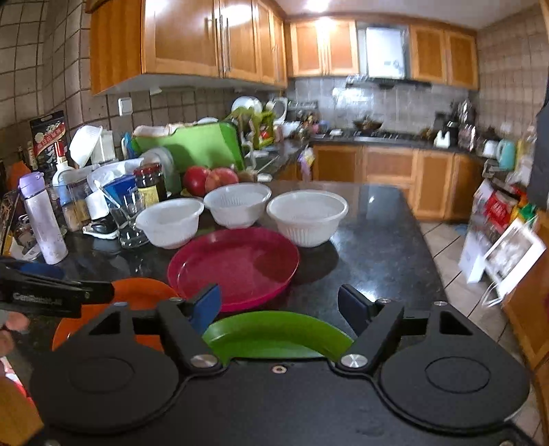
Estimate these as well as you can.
How far does the green plate at (275,335) lie from the point of view of this shot? (in m) Leave out the unit. -> 0.24
Who is nearer to the camera, the surface at (314,124) or the surface at (253,297)? -> surface at (253,297)
which of the surface at (464,259) and the surface at (331,141) does the camera see from farther away -> surface at (331,141)
What is the depth separation between the surface at (287,316) and the surface at (383,102), the farther of the two? (in m) Leave out the unit. -> 2.33
Tell me the distance from the viewpoint to the surface at (287,91). (in m) Leave out the unit. -> 2.84
